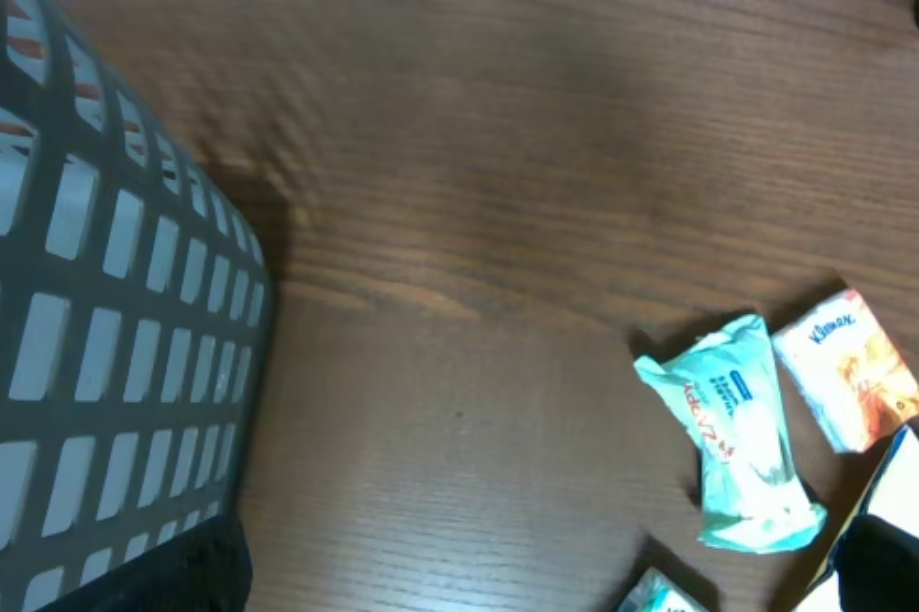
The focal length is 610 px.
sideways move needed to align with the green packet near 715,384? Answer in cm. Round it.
9 centimetres to the right.
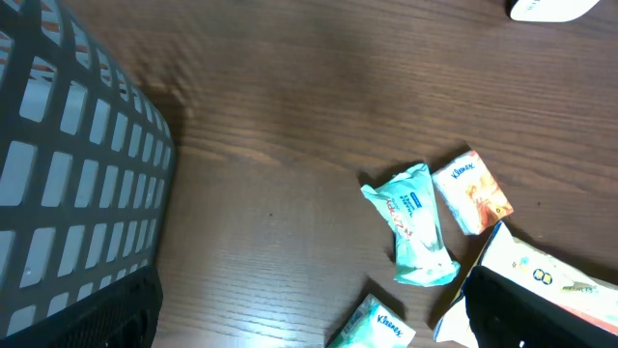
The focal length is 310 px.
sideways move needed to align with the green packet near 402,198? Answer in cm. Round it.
9 centimetres to the right.
